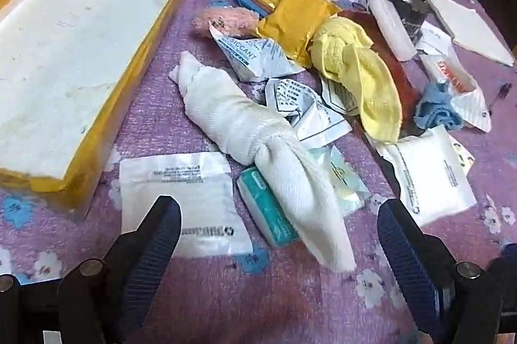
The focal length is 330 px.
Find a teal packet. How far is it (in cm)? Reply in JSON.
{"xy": [269, 212], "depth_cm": 19.4}
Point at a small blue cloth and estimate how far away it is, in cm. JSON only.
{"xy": [438, 107], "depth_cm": 27.1}
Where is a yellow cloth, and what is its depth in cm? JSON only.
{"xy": [363, 72], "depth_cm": 25.2}
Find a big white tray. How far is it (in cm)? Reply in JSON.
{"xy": [41, 72], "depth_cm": 21.6}
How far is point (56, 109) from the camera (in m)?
0.200
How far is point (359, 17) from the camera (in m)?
0.360
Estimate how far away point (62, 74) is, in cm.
22.0
